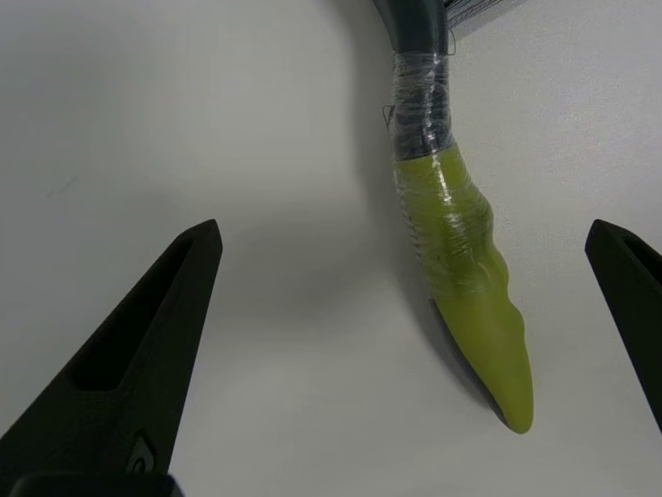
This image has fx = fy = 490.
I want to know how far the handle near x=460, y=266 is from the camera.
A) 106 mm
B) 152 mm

B

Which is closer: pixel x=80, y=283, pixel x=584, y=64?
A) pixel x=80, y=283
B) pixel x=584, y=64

B

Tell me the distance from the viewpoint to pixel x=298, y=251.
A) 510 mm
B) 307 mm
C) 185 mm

C

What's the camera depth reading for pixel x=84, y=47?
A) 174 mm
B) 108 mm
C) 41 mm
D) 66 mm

A

